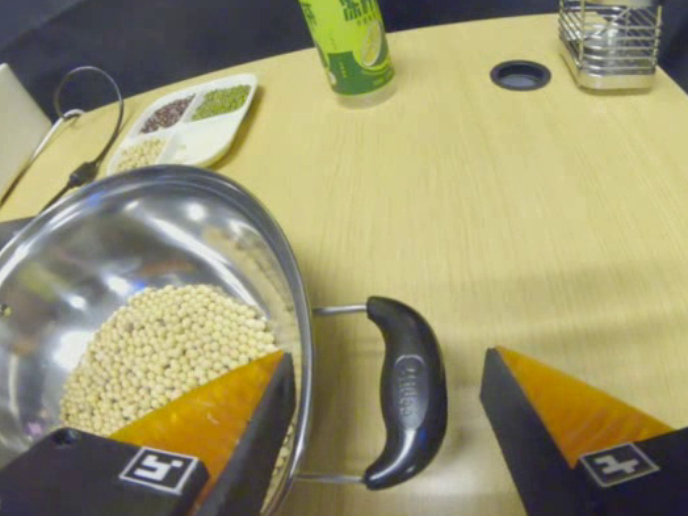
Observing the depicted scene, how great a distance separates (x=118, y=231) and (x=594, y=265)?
293 mm

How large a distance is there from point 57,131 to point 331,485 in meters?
0.70

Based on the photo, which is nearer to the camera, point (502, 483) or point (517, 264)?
point (502, 483)

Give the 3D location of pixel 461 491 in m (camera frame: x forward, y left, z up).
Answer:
(0.160, -0.049, -0.123)

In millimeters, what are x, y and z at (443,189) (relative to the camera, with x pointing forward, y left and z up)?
(273, -66, 51)

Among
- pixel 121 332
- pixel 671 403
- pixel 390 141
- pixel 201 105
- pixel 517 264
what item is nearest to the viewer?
pixel 671 403

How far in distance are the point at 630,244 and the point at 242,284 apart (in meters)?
0.23

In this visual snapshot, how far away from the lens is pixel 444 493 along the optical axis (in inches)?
6.37

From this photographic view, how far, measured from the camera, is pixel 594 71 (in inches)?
10.57

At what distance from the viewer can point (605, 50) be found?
0.25 meters

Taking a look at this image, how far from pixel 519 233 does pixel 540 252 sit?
2.0 cm

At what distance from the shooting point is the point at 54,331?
25.3 cm

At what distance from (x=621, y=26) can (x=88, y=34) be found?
773mm

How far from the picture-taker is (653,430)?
0.08 metres

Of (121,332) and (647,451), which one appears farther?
(121,332)

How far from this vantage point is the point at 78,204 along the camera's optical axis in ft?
0.81

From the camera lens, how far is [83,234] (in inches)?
9.97

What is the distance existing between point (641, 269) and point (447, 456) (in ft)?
0.50

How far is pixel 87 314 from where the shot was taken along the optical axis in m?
0.26

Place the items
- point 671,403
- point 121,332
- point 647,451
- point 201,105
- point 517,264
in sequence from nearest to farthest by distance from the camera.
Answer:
1. point 647,451
2. point 671,403
3. point 517,264
4. point 121,332
5. point 201,105

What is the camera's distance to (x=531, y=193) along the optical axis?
24.8 cm

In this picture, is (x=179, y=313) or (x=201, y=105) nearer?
(x=179, y=313)

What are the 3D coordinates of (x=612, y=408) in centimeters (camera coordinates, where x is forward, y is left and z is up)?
(9.6, -7.3, -5.2)
